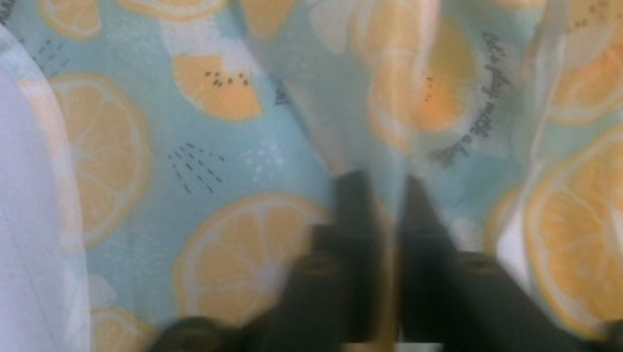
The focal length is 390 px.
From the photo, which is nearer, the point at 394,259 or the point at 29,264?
the point at 394,259

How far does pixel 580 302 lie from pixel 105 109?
125 mm

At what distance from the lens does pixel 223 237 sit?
95 mm

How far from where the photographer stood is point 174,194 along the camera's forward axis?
9.9 centimetres

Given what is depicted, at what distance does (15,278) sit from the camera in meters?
0.119

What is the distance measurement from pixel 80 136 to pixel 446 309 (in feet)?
0.311

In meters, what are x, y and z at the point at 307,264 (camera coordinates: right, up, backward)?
(-0.001, -0.016, -0.070)

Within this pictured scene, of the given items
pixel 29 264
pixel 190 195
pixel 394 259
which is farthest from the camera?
pixel 29 264

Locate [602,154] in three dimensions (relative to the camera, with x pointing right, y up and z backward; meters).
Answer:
(0.072, 0.005, -0.092)

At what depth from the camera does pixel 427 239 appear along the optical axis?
74mm

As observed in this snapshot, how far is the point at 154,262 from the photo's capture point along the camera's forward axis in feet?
0.316

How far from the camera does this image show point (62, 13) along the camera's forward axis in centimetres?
11.7

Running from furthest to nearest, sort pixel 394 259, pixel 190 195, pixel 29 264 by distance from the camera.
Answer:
1. pixel 29 264
2. pixel 190 195
3. pixel 394 259

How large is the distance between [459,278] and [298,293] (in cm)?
2.6

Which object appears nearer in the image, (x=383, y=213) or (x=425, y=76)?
(x=383, y=213)

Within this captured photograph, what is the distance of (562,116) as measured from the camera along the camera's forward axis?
9.6 centimetres

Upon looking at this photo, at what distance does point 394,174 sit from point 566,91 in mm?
52

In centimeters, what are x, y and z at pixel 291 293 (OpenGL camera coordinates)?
(-0.3, -1.9, -6.3)

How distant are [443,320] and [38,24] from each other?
13.2 cm

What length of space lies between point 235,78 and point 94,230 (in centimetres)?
5.2

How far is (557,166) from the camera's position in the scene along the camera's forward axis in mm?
93

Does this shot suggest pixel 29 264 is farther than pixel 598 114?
Yes

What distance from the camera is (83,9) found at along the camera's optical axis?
0.118 meters
